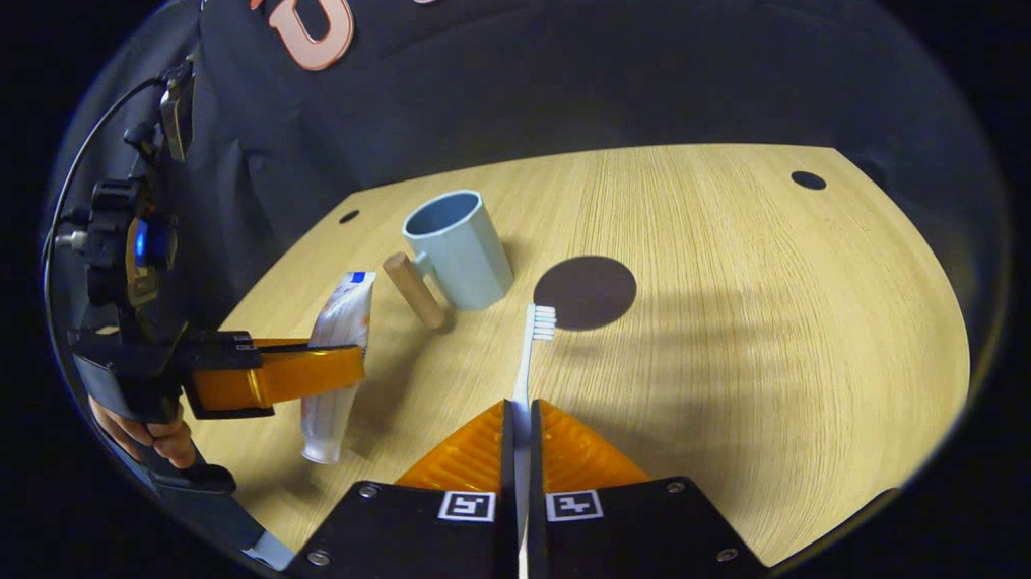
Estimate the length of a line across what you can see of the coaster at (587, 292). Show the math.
Physical size ≈ 9.1 cm
Edge pixels: (534, 293), (635, 293)
Apparent size = 635 − 534 = 101 px
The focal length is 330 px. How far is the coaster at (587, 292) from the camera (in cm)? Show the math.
Distance from the camera = focal length × physical size / apparent size = 330 × 9.1 / 101 = 29.7 cm
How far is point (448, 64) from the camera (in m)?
0.438
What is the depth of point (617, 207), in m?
0.369
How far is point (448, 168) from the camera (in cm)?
60.9
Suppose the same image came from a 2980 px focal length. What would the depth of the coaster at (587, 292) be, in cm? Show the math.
Distance from the camera = focal length × physical size / apparent size = 2980 × 9.1 / 101 = 268.5 cm
